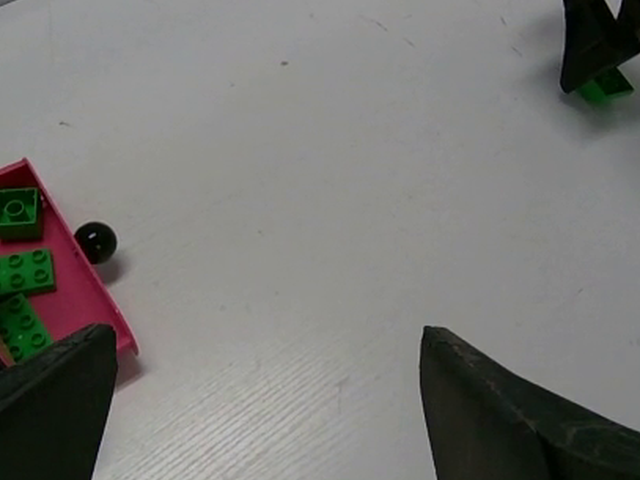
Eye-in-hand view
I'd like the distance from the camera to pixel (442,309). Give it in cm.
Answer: 46.4 cm.
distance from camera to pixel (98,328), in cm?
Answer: 13.8 cm.
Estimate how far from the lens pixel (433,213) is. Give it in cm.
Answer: 51.0 cm.
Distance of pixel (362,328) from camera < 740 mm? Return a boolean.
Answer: True
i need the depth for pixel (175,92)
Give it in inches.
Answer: 21.8 in.
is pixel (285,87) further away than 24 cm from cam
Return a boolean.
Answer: True
